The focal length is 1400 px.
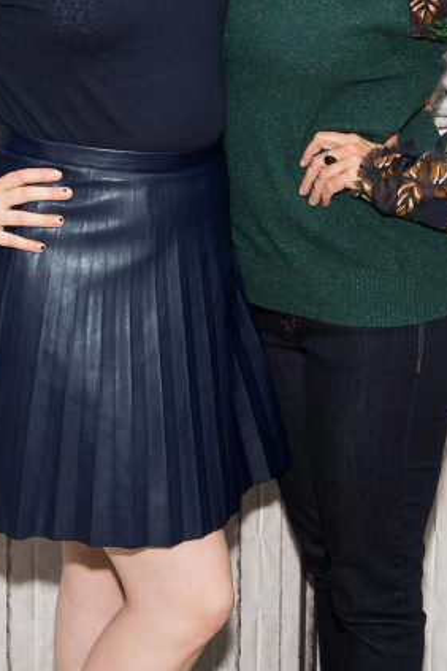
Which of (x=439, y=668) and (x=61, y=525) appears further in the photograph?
(x=439, y=668)

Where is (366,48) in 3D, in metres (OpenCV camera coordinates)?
(0.19, -0.38, 1.84)

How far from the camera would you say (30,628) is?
94.7 inches

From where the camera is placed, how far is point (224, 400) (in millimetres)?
1942

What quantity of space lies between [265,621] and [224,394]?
0.65m

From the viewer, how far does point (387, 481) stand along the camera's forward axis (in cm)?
199

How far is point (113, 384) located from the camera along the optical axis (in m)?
1.84

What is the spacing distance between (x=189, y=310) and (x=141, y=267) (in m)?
0.09

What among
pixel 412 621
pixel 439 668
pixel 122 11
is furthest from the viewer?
pixel 439 668

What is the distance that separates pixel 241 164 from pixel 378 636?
724 mm

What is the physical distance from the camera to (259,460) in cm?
202

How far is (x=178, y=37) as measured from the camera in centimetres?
181

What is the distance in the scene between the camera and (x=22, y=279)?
1.85 meters

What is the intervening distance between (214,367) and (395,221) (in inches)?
12.5

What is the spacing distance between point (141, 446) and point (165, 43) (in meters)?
0.53

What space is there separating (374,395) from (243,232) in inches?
11.6

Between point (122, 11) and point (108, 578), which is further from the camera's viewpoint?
point (108, 578)

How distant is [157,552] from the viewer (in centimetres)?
194

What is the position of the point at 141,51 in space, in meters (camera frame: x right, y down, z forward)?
(-0.11, -0.37, 1.79)

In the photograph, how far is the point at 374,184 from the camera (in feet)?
6.11

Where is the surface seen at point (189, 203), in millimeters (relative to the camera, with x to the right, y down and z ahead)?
(-46, -177, 1876)

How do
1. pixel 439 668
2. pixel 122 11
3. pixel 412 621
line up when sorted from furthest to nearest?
pixel 439 668 → pixel 412 621 → pixel 122 11
